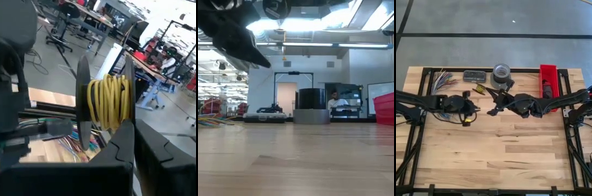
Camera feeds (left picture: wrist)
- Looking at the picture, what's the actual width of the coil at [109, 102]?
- 3.0 centimetres
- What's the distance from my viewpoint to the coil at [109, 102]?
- 11.7 centimetres
